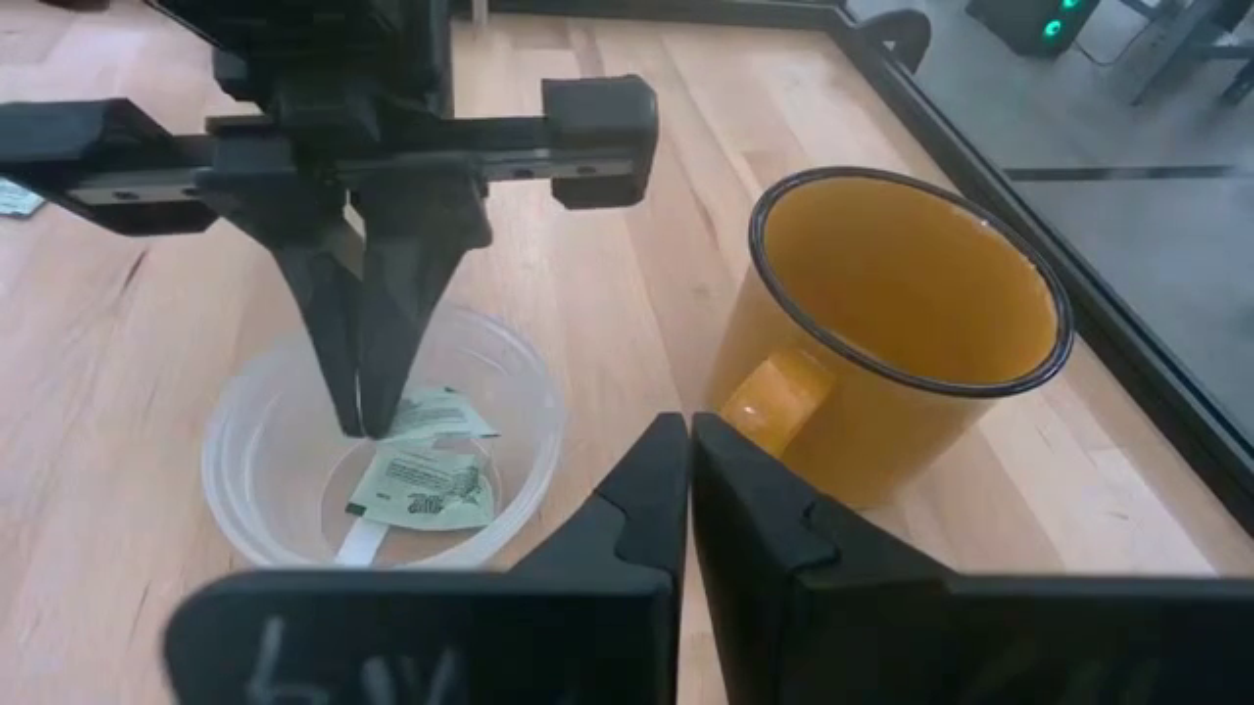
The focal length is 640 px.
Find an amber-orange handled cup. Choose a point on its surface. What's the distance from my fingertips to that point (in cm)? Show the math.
Where the fingertips would meet: pixel (686, 460), depth ≈ 10.9 cm
Amber-orange handled cup: pixel (898, 324), depth ≈ 28.2 cm
Forward = object depth − fingertip depth = 28.2 − 10.9 = 17.3 cm
Right of the fingertips ≈ 11.1 cm
Down from the fingertips ≈ -3.1 cm
Straight-line distance = √(forward² + right² + down²) = √(17.3² + 11.1² + (-3.1)²) = 20.8 cm
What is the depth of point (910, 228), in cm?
26.1
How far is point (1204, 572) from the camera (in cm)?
26.6
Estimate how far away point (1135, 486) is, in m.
0.290
